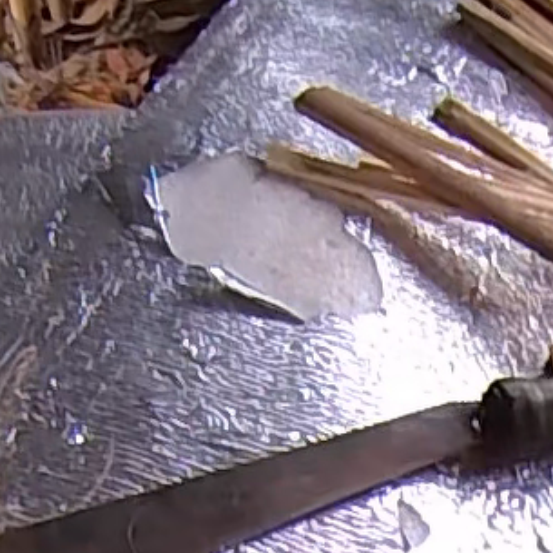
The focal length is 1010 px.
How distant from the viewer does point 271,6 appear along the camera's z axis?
83.1cm

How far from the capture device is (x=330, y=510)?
1.600 feet

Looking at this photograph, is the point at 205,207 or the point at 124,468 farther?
the point at 205,207

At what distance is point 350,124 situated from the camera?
27.24 inches

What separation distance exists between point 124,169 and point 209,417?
20.6 centimetres

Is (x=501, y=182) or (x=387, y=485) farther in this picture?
(x=501, y=182)

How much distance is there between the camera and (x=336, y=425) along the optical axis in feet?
1.742

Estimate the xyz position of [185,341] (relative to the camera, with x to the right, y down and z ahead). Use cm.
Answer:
(-5.0, 3.6, 55.5)

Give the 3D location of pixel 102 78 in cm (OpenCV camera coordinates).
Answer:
(-27.8, -31.5, 162.8)

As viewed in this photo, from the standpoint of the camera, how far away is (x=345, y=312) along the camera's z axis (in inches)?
23.18

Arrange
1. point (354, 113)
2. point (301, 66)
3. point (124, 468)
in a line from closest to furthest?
1. point (124, 468)
2. point (354, 113)
3. point (301, 66)

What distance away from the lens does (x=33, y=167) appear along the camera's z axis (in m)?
0.670

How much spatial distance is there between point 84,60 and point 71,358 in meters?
1.218

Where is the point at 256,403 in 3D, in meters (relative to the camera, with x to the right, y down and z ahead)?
(-0.011, 0.067, 0.532)

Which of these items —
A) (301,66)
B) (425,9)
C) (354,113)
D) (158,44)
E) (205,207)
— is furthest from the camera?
(158,44)

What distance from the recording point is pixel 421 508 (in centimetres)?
50.5

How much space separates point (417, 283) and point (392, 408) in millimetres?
108

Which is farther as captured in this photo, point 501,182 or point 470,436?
point 501,182

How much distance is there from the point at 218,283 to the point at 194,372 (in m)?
0.066

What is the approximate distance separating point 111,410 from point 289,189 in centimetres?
20.9

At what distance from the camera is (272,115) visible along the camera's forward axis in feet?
2.345

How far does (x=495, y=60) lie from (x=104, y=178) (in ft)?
1.139

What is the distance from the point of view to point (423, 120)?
29.77 inches
